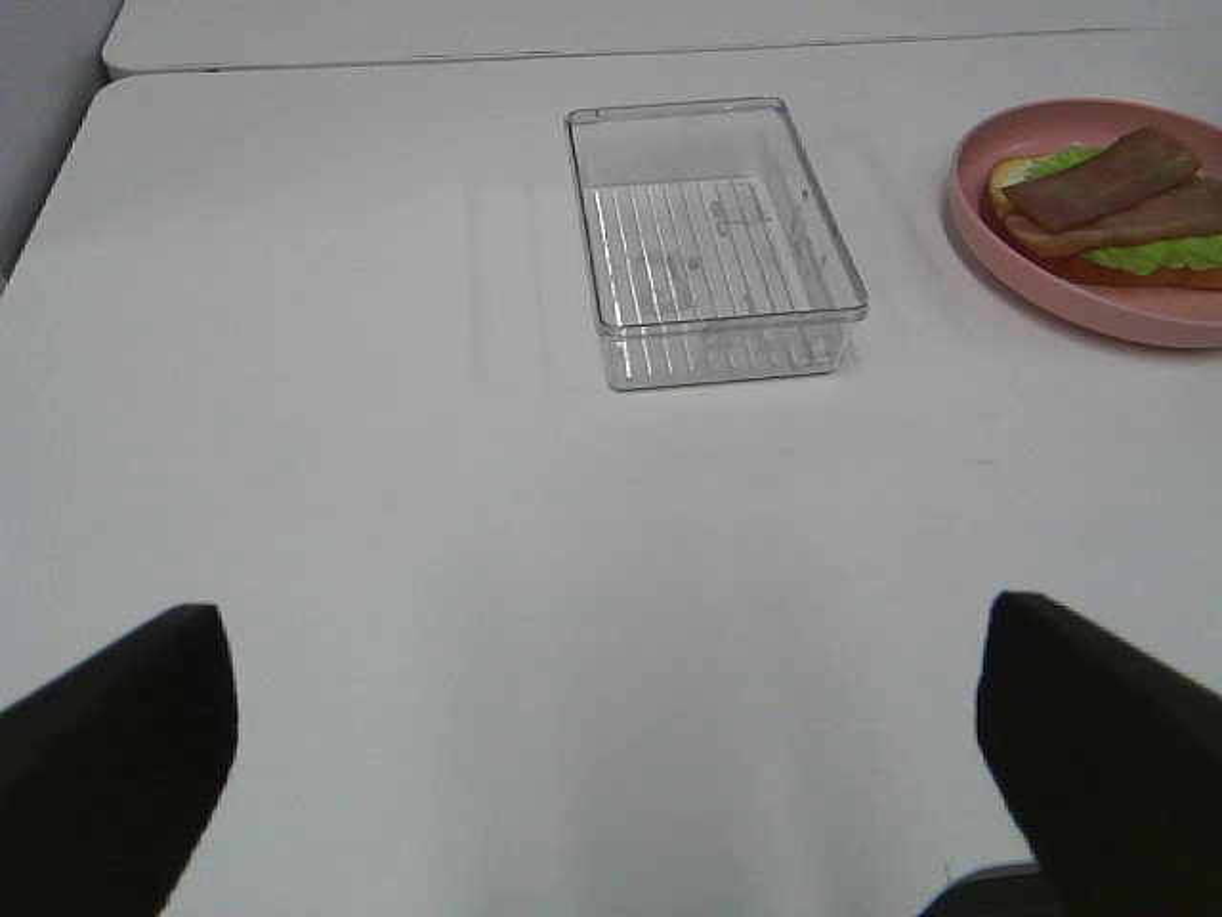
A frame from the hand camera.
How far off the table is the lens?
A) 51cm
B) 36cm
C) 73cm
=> B)
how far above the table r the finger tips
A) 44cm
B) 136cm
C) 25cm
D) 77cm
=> C)
